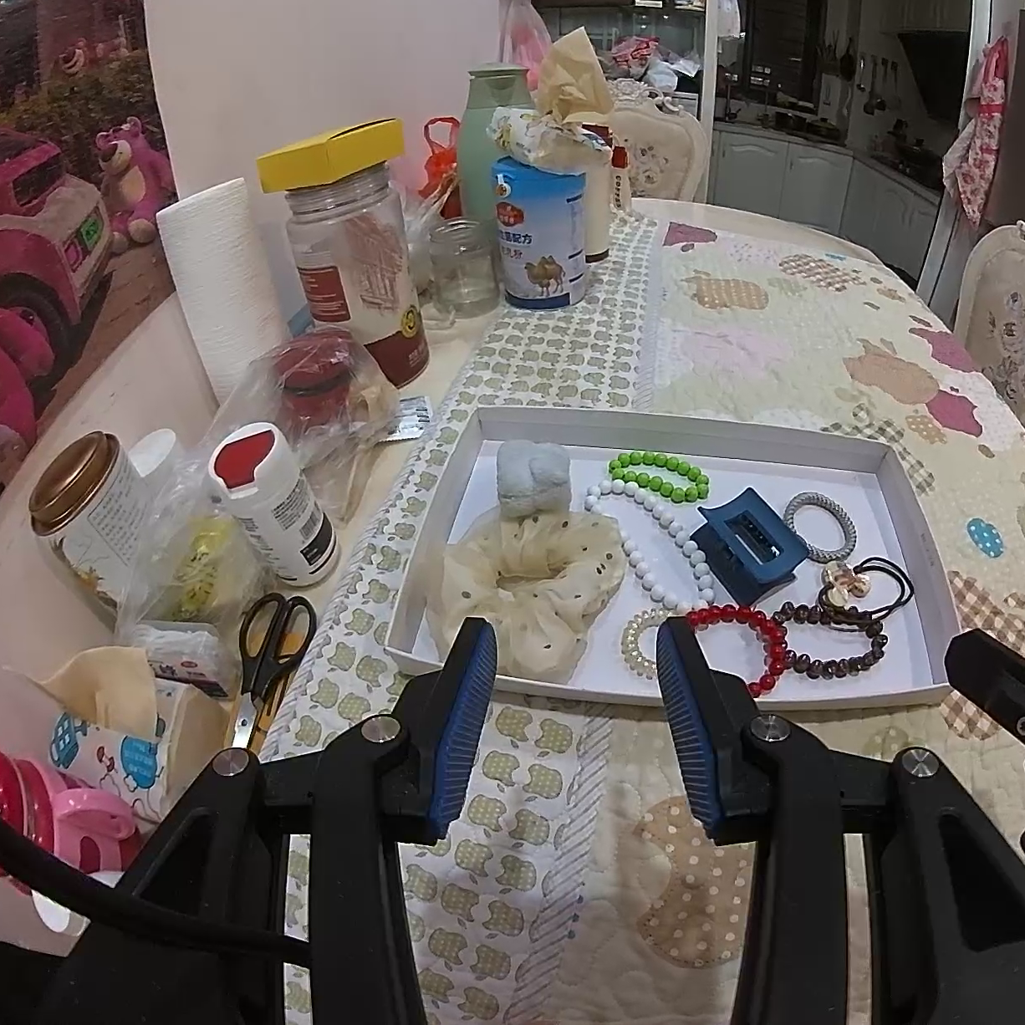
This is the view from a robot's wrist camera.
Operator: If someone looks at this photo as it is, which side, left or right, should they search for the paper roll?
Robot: Left
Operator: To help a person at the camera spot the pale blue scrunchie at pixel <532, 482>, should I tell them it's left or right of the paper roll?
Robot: Right
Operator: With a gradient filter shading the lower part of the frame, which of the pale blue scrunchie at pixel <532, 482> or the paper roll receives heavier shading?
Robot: The pale blue scrunchie
